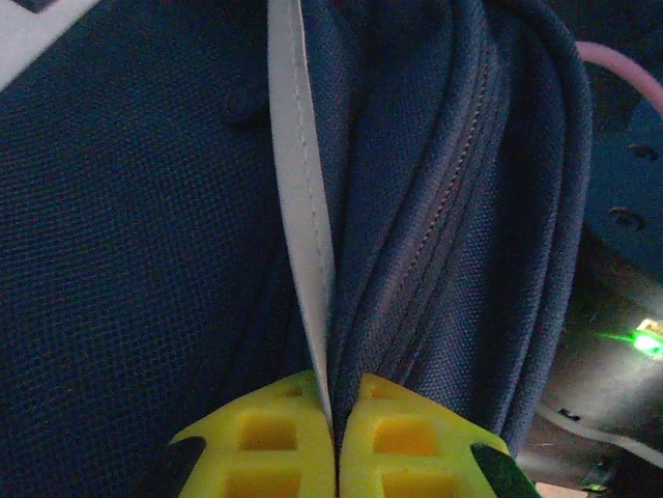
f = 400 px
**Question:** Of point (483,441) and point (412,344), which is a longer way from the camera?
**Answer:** Point (412,344) is farther.

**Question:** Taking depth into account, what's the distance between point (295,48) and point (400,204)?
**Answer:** About 41 millimetres.

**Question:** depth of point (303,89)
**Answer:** Depth: 86 millimetres.

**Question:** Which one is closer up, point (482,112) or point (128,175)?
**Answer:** Point (482,112).

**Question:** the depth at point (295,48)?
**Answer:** Roughly 87 millimetres from the viewpoint.

